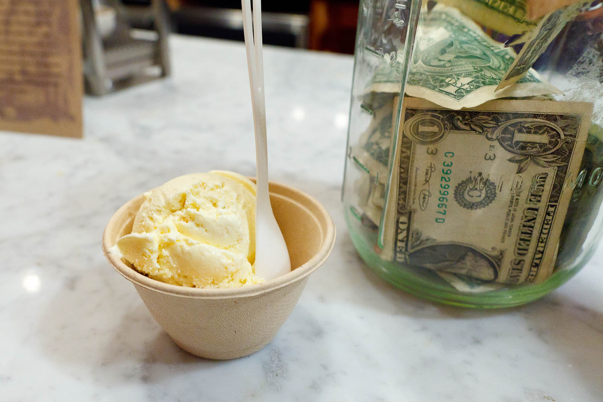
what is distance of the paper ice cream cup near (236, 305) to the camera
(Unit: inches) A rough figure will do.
8 inches.
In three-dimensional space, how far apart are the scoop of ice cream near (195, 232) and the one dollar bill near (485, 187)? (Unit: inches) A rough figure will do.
Estimated: 4 inches.
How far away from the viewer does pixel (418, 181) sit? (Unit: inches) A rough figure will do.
Somewhere near 9 inches.
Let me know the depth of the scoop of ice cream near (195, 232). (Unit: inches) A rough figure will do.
Depth: 9 inches.
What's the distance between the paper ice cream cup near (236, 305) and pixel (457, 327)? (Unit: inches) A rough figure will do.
Around 4 inches.
